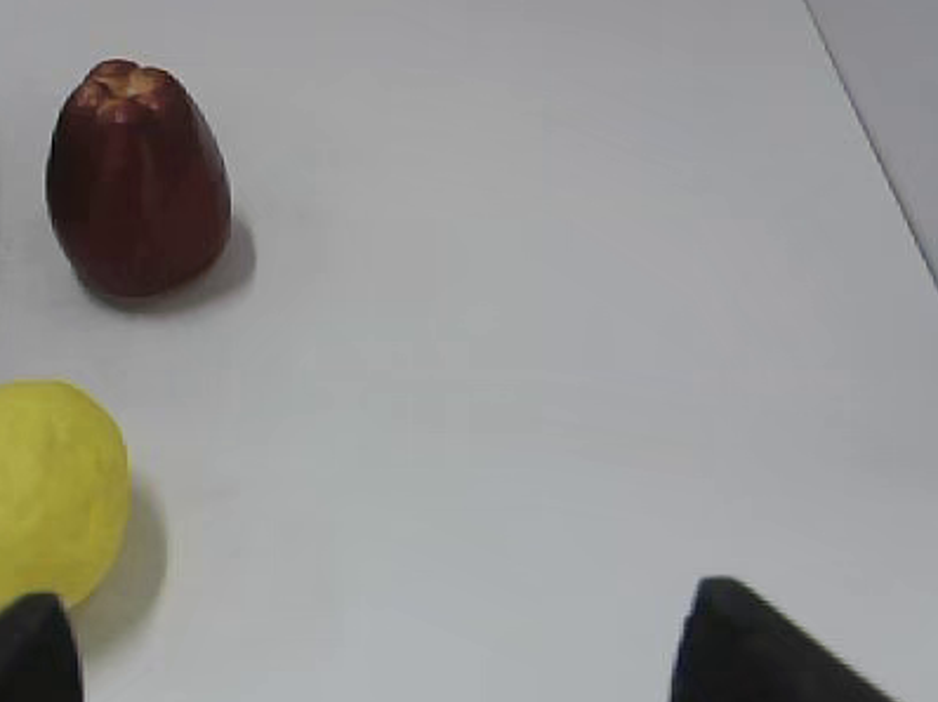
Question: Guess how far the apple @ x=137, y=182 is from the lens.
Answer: Approximately 41.9 cm.

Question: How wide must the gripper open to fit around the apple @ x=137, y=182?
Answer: The apple @ x=137, y=182: about 6.7 cm.

